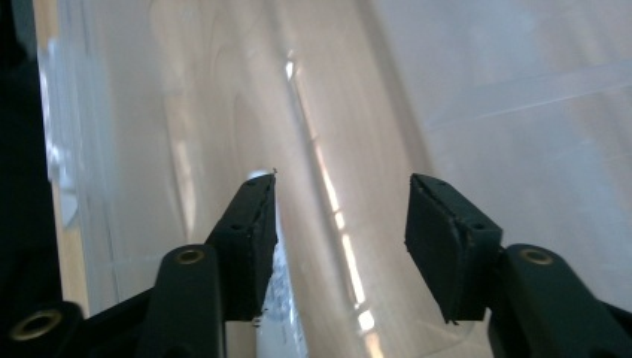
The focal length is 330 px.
Query: Which sits closer to the camera, the tube at (282,311) or pixel (543,23), in this frame?
Result: The tube at (282,311).
Query: What's the depth to pixel (60,105)?
Result: 11.8 centimeters.
Query: At what distance from the camera does pixel (492,94) appear?
Result: 25.4 centimeters.
Query: How far away from the viewer does pixel (213,167) sit?
Result: 21.5 centimeters.
